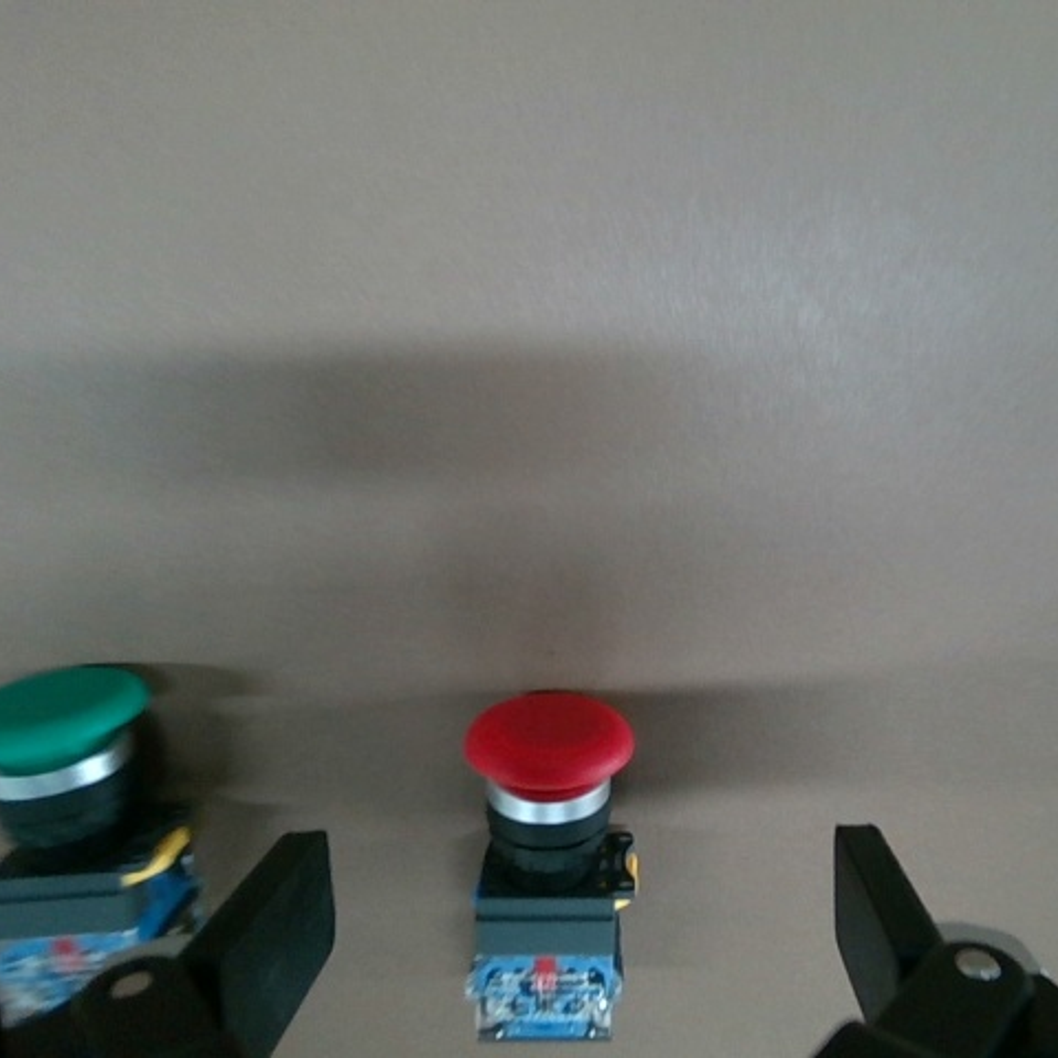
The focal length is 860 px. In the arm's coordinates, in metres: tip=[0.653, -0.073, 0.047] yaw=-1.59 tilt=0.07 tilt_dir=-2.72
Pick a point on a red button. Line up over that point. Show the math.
Red button: at (549, 860)
Going straight down, the gripper lands at: (586, 786)
Offset right in the picture ≈ -0.009 m
Offset up in the picture ≈ -0.018 m
Picture right, in the arm's axes = (cos(yaw), sin(yaw)) = (cos(-1.59), sin(-1.59)) = (-0.019, -1.000)
Picture up, in the arm's axes = (-sin(yaw), cos(yaw)) = (1.000, -0.019)
Move = offset right × picture right + offset up × picture up = -0.009 × (-0.019, -1.000) + (-0.018) × (1.000, -0.019) = (-0.018, 0.009) m
New position = tip + move = (0.653, -0.073) + (-0.018, 0.009) = (0.635, -0.064) m
Length of the move = √((-0.018)² + 0.009²) = 0.02012 m
Lined up before moving (within 0.02 m)? 0.02012 ≥ 0.02, so no
